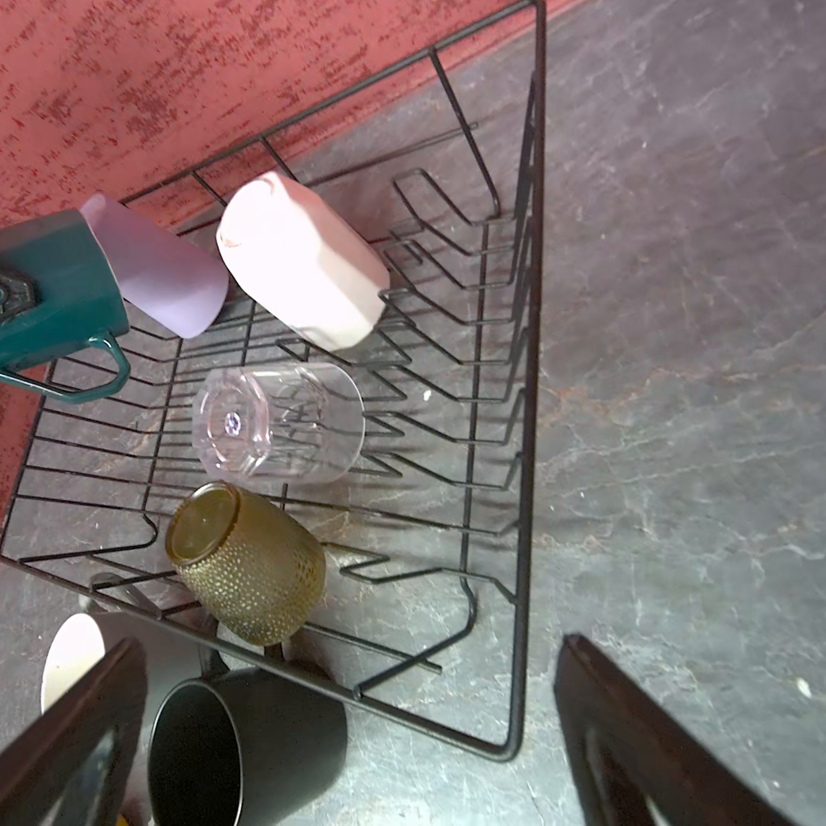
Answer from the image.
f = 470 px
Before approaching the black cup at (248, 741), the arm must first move 4.9 cm to the left and 17.5 cm down.
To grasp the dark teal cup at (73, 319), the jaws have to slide left.
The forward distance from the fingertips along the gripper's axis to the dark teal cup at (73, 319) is 22.3 cm.
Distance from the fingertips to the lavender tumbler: 41.0 cm.
